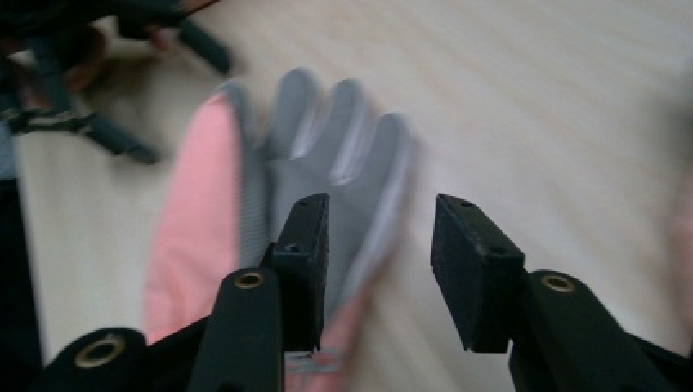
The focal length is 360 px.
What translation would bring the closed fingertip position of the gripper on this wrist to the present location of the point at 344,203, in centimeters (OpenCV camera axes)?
(-1.0, -0.3, 5.3)

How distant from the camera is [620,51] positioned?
0.214 metres

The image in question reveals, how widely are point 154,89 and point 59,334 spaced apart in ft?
0.572

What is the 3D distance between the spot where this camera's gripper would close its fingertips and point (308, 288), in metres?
0.045

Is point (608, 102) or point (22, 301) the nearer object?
point (608, 102)

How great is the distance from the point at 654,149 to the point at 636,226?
4.7 centimetres

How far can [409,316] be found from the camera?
16.0 centimetres

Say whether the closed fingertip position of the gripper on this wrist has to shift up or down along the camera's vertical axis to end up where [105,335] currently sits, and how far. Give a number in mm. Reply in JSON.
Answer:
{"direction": "down", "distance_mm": 16}

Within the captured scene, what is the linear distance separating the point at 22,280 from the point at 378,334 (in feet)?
0.902

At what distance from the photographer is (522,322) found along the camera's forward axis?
67mm

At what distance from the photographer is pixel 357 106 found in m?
0.189

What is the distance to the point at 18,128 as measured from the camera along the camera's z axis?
18.7cm

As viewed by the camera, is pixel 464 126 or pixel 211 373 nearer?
pixel 211 373

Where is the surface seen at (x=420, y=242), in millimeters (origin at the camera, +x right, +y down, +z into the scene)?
(37, 23, 175)

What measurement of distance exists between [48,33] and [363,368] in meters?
0.245

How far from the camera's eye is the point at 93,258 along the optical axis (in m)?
0.201

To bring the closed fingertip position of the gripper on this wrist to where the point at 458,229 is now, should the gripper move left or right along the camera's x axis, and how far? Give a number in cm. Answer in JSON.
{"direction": "right", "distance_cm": 1.7}

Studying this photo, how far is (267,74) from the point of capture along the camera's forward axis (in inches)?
9.97

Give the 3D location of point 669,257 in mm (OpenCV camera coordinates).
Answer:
(142, 27, 155)

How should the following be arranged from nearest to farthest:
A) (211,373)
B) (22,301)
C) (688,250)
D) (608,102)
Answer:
1. (211,373)
2. (688,250)
3. (608,102)
4. (22,301)

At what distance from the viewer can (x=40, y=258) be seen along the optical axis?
208 millimetres

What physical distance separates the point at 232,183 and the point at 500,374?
0.135 meters

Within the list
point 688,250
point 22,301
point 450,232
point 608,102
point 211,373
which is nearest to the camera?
point 211,373

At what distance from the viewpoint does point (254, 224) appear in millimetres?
149

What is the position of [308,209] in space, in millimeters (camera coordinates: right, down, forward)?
(-10, 4, 91)

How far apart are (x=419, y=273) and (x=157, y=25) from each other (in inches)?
8.94

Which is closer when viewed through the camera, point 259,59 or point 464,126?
point 464,126
